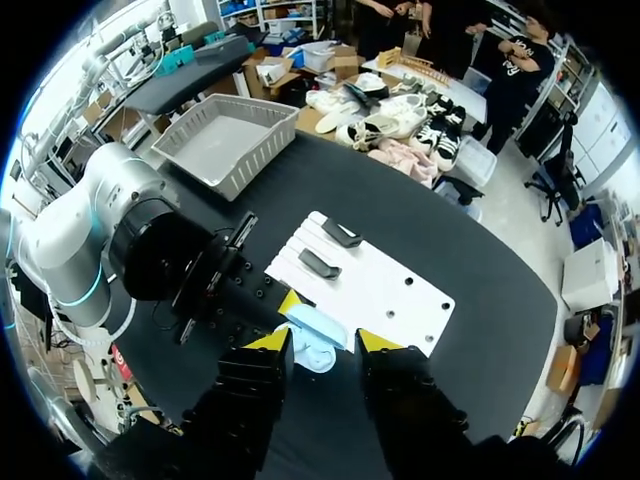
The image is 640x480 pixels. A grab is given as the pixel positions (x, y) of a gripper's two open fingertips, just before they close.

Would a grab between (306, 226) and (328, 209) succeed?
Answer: No

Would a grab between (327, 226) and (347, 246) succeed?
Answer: No

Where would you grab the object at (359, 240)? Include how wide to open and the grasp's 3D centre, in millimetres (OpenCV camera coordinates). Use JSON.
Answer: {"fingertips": [[333, 248], [347, 228]], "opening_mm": 43, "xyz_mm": [26, -21, 339]}

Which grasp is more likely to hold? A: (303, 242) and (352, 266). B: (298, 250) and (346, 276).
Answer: B

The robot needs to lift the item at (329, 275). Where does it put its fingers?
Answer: [[311, 279], [327, 257]]

